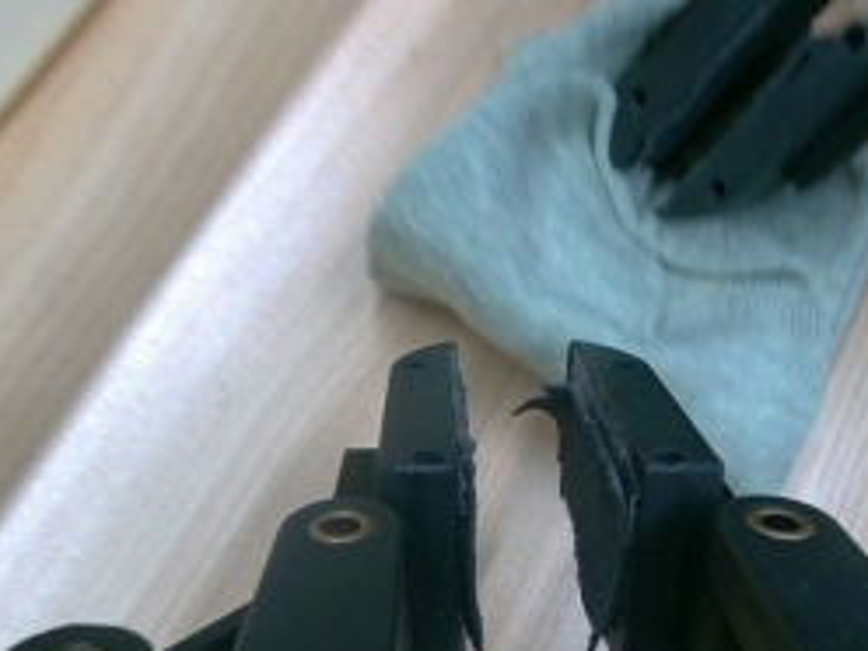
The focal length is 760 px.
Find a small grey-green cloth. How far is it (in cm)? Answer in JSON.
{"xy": [516, 232], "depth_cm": 10.8}
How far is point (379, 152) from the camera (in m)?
0.150
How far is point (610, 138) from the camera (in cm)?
12.0
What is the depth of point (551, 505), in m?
0.136
